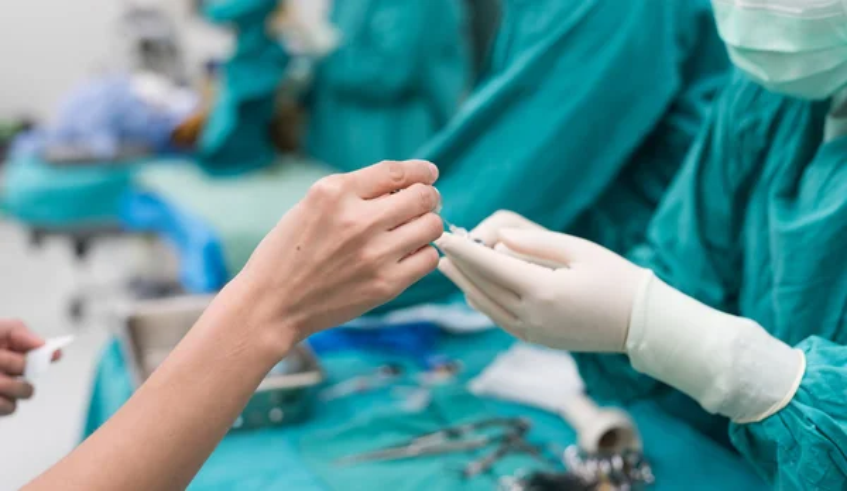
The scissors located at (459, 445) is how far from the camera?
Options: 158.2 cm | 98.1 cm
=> 98.1 cm
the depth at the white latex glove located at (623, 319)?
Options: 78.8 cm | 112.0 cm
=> 78.8 cm
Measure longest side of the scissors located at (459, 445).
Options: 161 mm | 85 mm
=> 161 mm
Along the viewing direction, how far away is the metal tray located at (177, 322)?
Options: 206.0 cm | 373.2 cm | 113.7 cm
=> 113.7 cm
